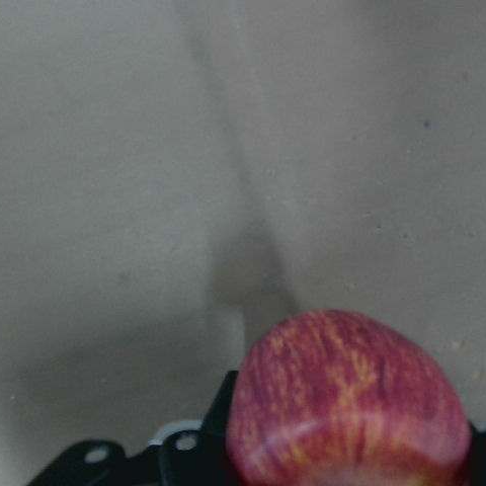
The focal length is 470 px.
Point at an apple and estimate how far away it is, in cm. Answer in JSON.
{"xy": [341, 404], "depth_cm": 10.4}
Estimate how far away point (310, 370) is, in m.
0.110
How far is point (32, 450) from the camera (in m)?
0.155
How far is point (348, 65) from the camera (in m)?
0.139
